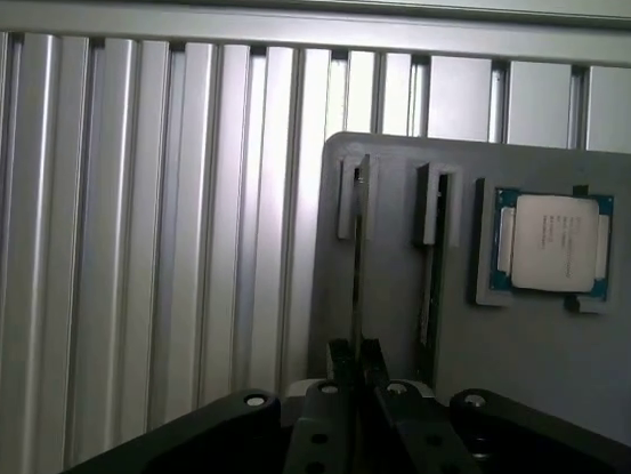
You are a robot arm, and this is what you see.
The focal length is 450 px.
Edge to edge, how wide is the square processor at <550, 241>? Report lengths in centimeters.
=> 5.2 cm
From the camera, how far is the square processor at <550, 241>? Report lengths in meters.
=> 0.198 m
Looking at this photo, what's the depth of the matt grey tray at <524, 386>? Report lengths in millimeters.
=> 211 mm
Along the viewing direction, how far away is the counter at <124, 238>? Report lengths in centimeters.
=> 21.9 cm
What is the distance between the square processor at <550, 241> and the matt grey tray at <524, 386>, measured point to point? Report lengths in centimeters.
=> 7.1 cm
